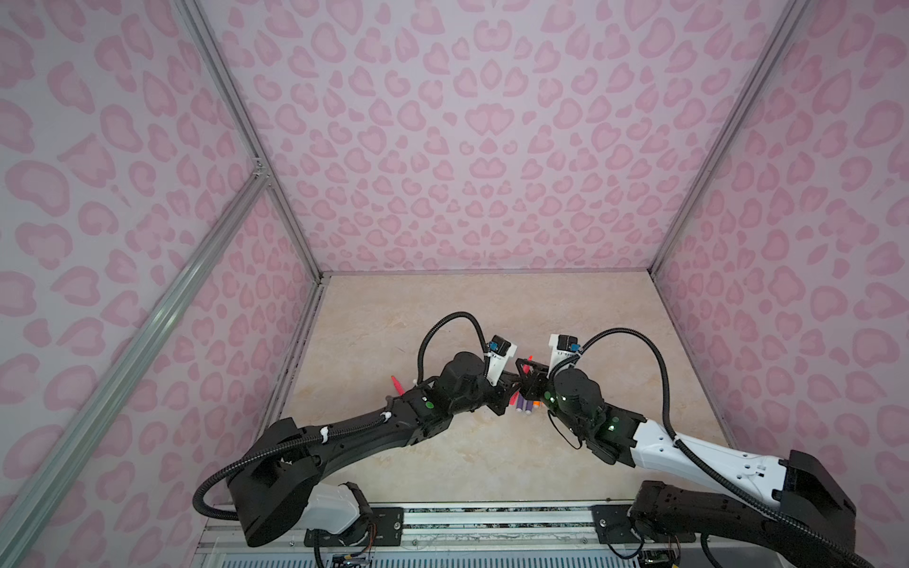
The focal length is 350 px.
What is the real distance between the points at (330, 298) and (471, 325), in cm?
71.1
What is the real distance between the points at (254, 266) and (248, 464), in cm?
68.6
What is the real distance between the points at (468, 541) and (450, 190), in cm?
87.8
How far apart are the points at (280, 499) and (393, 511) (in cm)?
42.3
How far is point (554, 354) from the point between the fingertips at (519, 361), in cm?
10.9
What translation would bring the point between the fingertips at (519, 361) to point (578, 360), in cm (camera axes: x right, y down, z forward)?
9.7, -2.0, -10.9
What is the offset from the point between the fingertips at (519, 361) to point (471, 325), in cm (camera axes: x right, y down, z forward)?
-10.9, -8.9, -13.7
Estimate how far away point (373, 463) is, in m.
0.836
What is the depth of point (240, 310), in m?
0.881
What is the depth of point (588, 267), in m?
1.267
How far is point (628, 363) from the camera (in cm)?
100.2
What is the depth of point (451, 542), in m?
0.736
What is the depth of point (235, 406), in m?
0.864
